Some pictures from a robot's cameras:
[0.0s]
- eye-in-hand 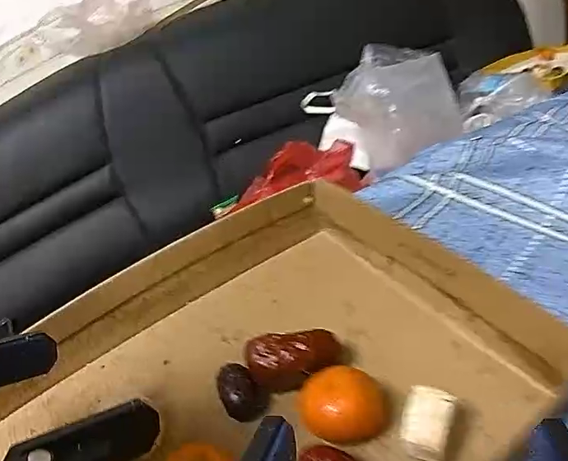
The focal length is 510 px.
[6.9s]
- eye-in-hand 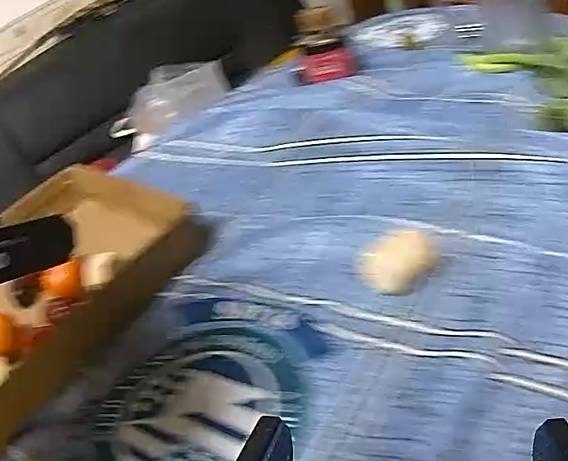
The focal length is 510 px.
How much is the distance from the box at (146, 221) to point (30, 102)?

93 cm.

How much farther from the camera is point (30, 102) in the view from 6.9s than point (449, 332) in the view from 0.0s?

86 cm.

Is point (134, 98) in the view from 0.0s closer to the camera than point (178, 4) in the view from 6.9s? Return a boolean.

True

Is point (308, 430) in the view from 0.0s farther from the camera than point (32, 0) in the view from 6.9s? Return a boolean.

False

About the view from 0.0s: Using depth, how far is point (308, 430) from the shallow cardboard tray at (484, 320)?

10 cm.

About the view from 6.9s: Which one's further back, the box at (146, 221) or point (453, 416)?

The box at (146, 221).

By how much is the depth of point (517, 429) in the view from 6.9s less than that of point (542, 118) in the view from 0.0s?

22 cm.

